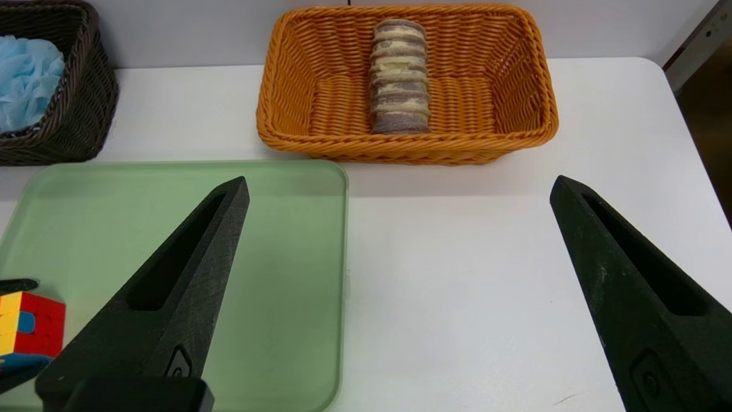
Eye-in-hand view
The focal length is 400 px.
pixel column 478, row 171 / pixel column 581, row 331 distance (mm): 195
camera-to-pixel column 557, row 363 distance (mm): 361
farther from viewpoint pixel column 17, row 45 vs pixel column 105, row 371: pixel column 17, row 45
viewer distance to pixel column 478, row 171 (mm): 461
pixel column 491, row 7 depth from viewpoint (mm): 454
